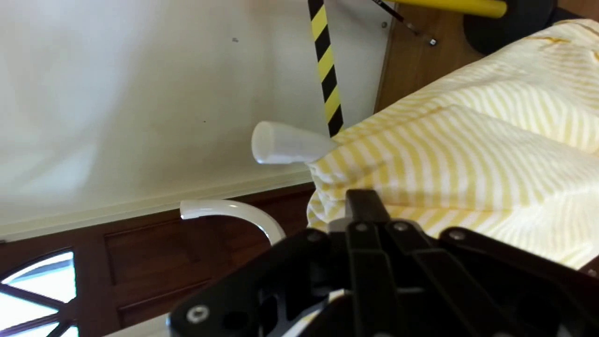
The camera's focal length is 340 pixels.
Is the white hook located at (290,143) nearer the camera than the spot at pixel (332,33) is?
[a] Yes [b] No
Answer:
a
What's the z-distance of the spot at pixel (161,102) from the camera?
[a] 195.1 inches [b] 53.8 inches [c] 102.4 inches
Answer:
b
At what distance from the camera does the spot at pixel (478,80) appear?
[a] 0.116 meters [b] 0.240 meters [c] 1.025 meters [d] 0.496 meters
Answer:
b
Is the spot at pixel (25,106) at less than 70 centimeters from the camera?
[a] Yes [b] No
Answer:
b
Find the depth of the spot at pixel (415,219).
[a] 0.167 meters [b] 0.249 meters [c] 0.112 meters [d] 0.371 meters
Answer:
a
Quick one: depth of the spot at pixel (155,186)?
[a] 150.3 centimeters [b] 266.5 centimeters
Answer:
a
